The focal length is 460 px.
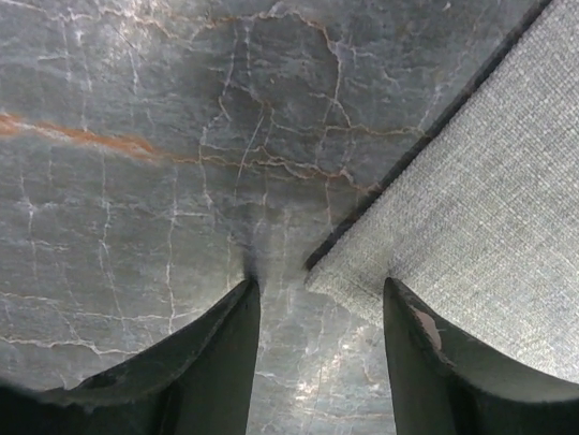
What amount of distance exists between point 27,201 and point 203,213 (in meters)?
0.05

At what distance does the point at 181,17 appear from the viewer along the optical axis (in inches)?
4.09

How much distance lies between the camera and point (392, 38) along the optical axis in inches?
4.12

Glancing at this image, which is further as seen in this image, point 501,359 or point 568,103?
point 568,103

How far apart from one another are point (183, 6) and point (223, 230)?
0.06 meters

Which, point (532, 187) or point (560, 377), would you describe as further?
point (560, 377)

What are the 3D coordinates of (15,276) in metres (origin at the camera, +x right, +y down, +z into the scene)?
(-0.085, 0.019, 0.150)

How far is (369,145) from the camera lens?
12.0cm

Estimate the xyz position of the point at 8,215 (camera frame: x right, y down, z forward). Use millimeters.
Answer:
(-79, 0, 136)

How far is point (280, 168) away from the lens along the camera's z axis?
125 millimetres

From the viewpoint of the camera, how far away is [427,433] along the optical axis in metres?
0.08

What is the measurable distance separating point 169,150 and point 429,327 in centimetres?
7.8

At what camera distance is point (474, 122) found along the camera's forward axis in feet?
0.38

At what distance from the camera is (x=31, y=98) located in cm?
11.6

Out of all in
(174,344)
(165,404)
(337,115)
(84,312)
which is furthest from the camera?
(84,312)

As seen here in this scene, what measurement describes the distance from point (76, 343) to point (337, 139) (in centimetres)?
11.9

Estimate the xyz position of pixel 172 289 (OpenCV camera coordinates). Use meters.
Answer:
(-0.037, 0.023, 0.152)

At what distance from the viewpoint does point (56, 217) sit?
0.14 metres

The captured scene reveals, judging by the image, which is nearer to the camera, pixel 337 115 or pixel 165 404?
pixel 165 404

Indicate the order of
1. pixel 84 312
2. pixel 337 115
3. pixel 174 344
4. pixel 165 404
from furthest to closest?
pixel 84 312 > pixel 337 115 > pixel 174 344 > pixel 165 404

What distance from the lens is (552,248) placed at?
138 mm

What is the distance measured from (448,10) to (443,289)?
0.09m

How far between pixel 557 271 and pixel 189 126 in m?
0.12
